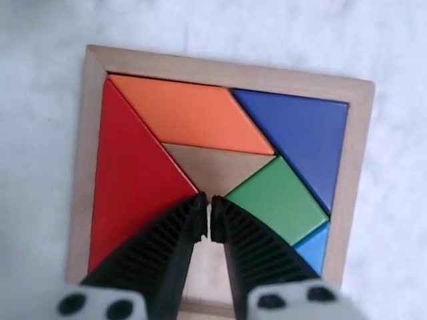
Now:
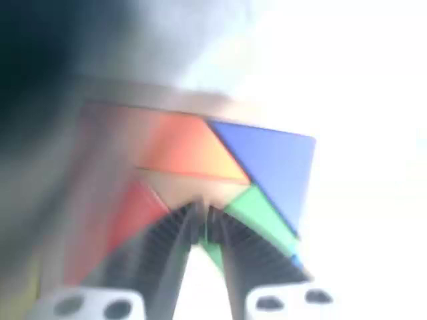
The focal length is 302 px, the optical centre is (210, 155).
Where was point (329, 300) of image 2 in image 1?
on the gripper
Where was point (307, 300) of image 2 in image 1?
on the gripper
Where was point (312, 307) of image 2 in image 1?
on the gripper
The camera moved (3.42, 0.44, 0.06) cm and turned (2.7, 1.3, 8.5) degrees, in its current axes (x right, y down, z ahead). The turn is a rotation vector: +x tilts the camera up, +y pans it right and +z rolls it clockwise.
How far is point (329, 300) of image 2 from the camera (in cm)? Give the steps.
In image 1: it moves with the camera, so can't triangulate
Depth by eye ≈ 7.5 cm
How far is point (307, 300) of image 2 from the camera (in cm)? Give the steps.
In image 1: it moves with the camera, so can't triangulate
Depth by eye ≈ 7.5 cm
